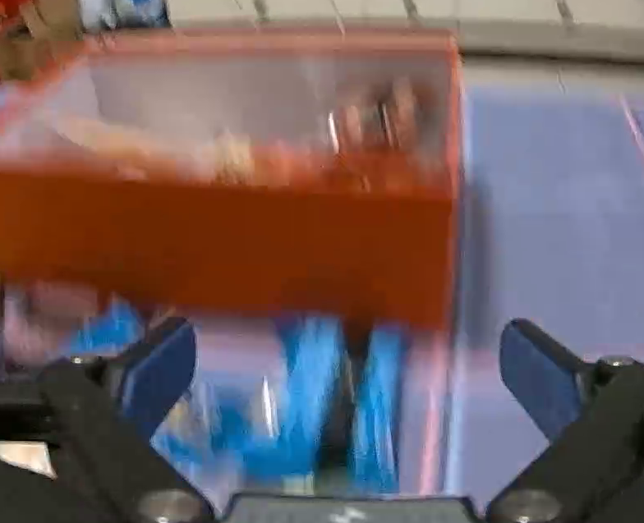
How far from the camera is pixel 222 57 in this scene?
0.42 metres

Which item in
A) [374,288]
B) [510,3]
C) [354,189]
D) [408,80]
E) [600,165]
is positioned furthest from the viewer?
[510,3]

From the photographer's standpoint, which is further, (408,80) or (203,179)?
(408,80)

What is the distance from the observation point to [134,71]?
0.44m

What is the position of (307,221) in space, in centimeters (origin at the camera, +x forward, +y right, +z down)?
(28.1, -0.7, -1.8)

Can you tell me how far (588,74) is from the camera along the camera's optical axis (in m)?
1.47

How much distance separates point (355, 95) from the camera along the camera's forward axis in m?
0.41

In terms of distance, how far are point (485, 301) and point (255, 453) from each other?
16.1 centimetres

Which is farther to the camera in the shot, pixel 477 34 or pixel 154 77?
pixel 477 34

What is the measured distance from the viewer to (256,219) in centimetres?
28.7

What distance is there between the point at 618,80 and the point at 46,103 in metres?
1.46

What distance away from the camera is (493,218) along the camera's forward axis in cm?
40.2

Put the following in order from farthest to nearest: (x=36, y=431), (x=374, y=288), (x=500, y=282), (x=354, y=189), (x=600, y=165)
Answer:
1. (x=600, y=165)
2. (x=500, y=282)
3. (x=374, y=288)
4. (x=354, y=189)
5. (x=36, y=431)

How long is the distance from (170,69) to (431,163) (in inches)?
8.36

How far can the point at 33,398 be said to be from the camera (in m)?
0.09

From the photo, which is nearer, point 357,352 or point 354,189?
point 354,189

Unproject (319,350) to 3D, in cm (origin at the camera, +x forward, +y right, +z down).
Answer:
(29.2, -0.1, 4.3)

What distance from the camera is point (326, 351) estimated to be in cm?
29.2

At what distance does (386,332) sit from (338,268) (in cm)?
4.8

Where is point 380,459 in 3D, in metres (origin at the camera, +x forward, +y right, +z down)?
(0.260, 0.025, 0.088)

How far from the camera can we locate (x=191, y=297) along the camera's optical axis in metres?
0.34

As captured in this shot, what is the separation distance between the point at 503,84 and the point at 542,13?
0.733 feet

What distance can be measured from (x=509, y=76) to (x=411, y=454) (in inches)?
54.99
